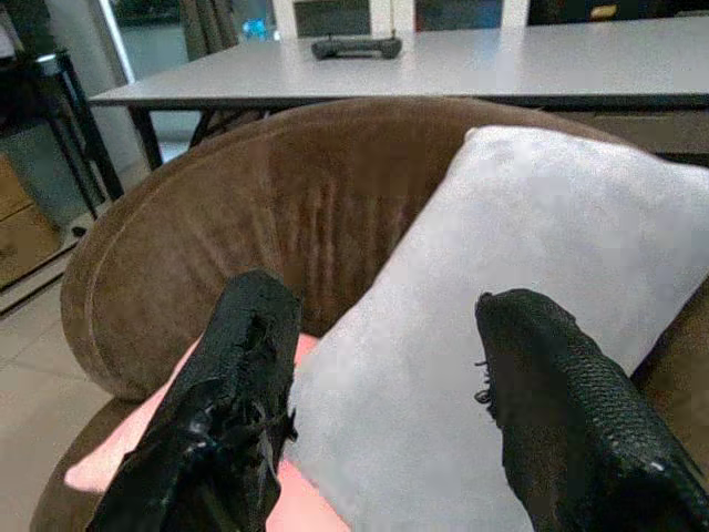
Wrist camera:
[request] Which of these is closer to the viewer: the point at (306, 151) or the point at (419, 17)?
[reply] point at (306, 151)
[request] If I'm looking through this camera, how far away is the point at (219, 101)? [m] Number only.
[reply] 0.831
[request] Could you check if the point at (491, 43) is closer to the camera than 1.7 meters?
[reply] Yep.
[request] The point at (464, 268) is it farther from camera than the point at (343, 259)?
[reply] Nope.
